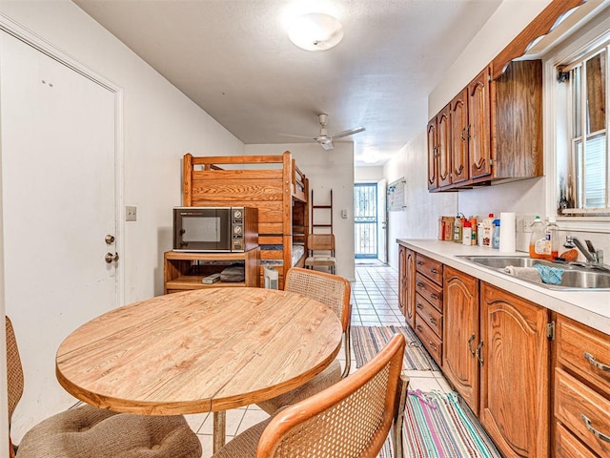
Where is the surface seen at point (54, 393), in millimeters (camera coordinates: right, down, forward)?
(-1410, 927, 1688)

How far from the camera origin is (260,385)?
69 centimetres

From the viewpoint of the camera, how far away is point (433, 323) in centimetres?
212

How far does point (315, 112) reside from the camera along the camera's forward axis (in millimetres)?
3664

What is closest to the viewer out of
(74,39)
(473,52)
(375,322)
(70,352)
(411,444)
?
(70,352)

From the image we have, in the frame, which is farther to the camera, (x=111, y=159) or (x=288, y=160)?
(x=288, y=160)

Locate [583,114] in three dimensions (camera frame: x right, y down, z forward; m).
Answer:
(1.50, -0.61, 1.61)

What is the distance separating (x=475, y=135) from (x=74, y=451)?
250 cm

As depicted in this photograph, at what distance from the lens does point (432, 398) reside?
1838mm

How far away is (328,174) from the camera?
515 centimetres

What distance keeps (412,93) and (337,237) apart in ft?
8.65

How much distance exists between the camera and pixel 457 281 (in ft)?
5.63

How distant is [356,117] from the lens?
12.8 ft

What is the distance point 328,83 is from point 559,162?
2.00 m

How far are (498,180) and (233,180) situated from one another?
2.09 meters

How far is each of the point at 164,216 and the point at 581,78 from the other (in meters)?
3.06

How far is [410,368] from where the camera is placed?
2.20m

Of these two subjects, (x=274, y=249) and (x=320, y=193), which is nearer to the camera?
(x=274, y=249)

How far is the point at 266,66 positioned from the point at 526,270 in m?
2.41

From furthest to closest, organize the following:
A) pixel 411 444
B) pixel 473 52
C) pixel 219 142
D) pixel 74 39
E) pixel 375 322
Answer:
pixel 219 142, pixel 375 322, pixel 473 52, pixel 74 39, pixel 411 444

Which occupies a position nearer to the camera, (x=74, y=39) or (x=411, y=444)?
(x=411, y=444)

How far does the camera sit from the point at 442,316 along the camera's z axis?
195cm

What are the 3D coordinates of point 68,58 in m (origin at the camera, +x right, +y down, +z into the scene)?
(-1.38, -0.99, 1.74)
